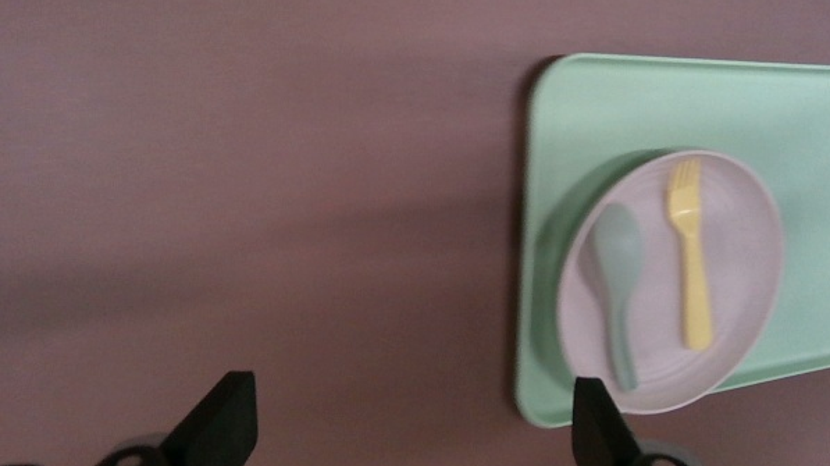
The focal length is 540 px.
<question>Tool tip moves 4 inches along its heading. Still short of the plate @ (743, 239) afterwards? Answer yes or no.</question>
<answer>yes</answer>
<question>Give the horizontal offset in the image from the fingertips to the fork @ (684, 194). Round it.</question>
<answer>7 inches to the right, roughly.</answer>
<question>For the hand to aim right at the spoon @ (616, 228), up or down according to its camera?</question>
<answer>Head up to aim at the spoon.</answer>
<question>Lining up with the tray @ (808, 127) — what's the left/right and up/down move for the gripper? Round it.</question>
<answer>Move the gripper 12 inches to the right and 4 inches up.</answer>
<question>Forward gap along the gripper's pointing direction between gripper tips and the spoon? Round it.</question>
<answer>Around 8 inches to go.</answer>
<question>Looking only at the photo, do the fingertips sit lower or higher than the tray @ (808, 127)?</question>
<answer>The fingertips are lower in the photo.</answer>
